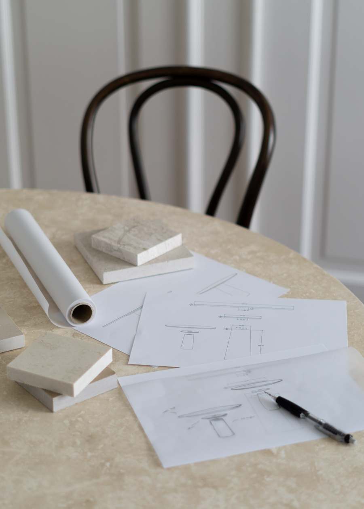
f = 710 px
(1) How wide do my fingers need to spread to hold the pen grip, in centimetres? No need to be exact. Say it as you would aloud.
Solution: One centimetre.
(2) Does the chair backrest loop measure less than 30 centimetres from side to side? Write 1 for yes and 0 for no.
Solution: 0
(3) real length of the thick stone slab sample located at (127, 269), in centimetres? No need to be exact. Say it as you would aloud.
Solution: Seventeen centimetres.
(4) How long would the sheet of paper with sketches located at (231, 327) be if I held it up to a ruler, in centimetres? No need to be exact. Say it as you would aloud.
Solution: Twenty-nine centimetres.
(5) Compute the depth of the black ballpoint pen in camera coordinates. [centimetres] No need to be exact. Say it as you would aloud.
Solution: Eighty-one centimetres.
